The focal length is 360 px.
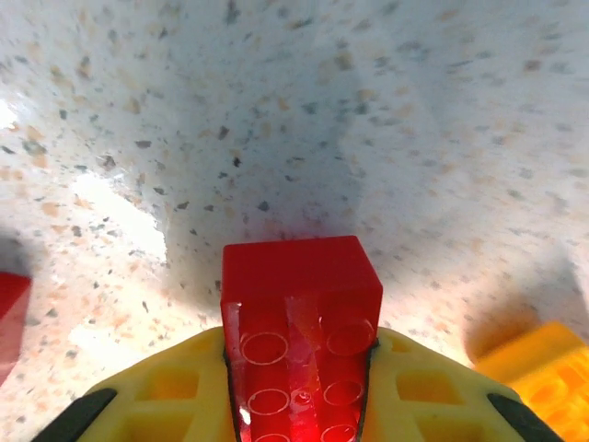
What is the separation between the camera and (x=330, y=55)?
0.07 meters

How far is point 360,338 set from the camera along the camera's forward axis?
0.07 meters

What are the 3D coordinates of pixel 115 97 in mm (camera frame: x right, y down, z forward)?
(-36, -25, 71)

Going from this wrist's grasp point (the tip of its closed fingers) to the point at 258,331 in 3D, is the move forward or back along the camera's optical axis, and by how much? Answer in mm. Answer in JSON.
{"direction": "back", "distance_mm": 24}

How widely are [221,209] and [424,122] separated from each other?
0.05 metres

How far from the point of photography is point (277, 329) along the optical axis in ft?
0.23

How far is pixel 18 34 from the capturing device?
64 millimetres

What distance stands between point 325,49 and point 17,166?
2.72 inches

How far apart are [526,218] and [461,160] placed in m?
0.03

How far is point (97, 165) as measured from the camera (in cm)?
7.7

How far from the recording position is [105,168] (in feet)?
0.26

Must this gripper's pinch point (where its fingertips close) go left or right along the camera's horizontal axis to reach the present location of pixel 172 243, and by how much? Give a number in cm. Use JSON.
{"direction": "left", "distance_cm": 3.2}

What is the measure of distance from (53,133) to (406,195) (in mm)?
81

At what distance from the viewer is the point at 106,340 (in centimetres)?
10.0

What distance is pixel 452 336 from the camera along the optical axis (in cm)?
12.0

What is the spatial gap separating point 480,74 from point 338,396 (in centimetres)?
7.7

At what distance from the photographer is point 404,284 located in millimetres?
106

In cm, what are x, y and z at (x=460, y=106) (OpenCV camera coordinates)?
(3.8, -2.6, 8.2)

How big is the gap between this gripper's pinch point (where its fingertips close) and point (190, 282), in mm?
34

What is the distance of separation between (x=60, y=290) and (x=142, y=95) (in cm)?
5.5

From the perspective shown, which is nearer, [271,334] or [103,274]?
[271,334]

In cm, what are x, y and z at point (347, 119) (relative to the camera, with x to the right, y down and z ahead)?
(1.2, -2.3, 8.0)

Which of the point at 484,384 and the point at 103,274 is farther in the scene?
the point at 103,274

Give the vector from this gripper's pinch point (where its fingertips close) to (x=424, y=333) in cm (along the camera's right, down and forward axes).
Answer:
(4.2, 0.3, 2.5)
